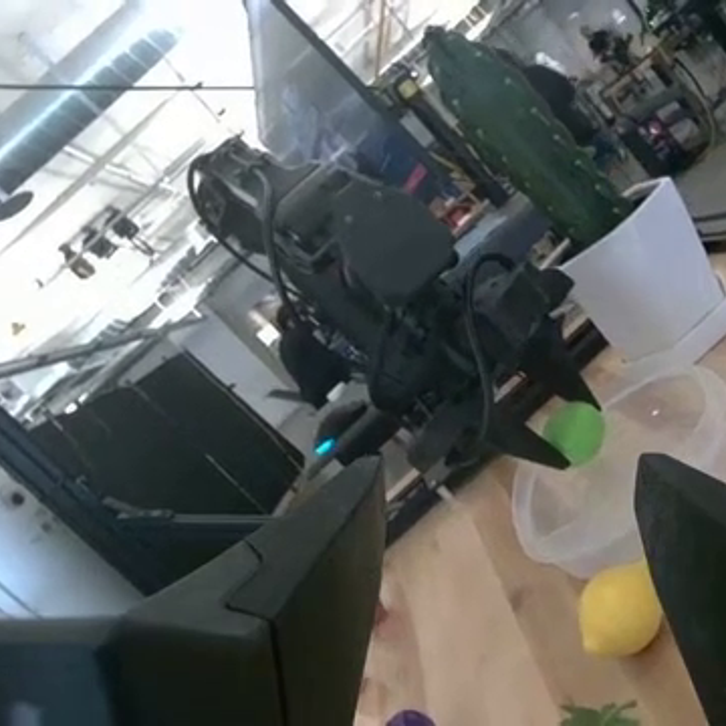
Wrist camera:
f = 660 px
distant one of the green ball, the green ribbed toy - The green ribbed toy
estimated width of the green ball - 1.6 inches
